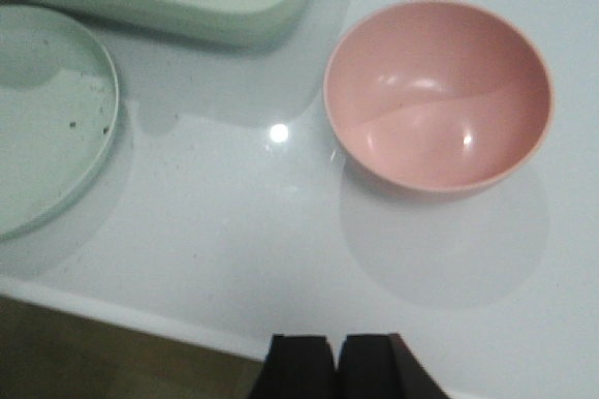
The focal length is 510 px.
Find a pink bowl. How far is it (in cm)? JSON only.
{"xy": [437, 90], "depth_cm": 35.3}
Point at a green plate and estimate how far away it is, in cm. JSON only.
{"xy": [58, 77], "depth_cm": 37.0}
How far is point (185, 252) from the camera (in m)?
0.325
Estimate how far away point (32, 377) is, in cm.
114.3
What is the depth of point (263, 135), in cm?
35.8
